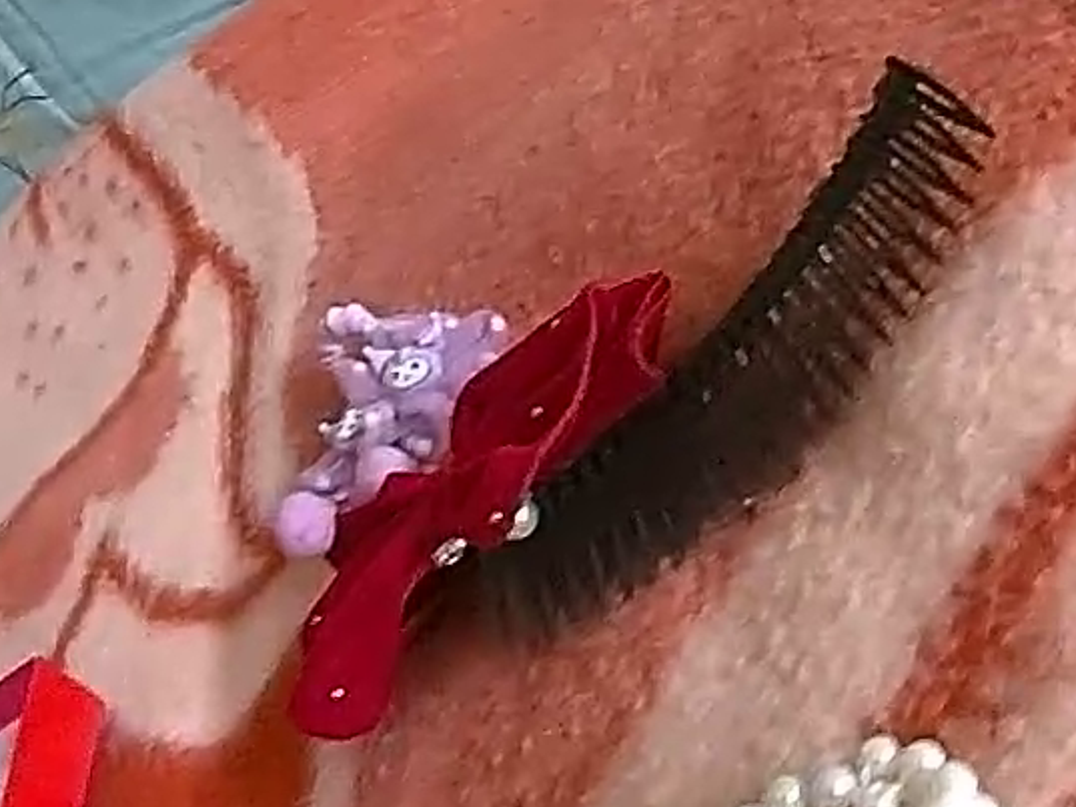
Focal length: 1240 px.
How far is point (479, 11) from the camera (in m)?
0.425
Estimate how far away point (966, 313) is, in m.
0.206
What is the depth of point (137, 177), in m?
0.470
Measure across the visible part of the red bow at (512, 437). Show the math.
Actual size ~ 12.2 cm
Edges: (289, 706), (648, 275)
Size in pixels = sqrt((648 - 289)**2 + (706 - 275)**2) = 561 px
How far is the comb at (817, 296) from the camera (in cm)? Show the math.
Actual size ~ 12.9 cm
Edges: (538, 635), (973, 109)
Size in pixels = sqrt((973 - 538)**2 + (635 - 109)**2) = 683 px
Depth = focal length * actual size / size in pixels = 1240 * 12.9 / 683 = 23.4 cm
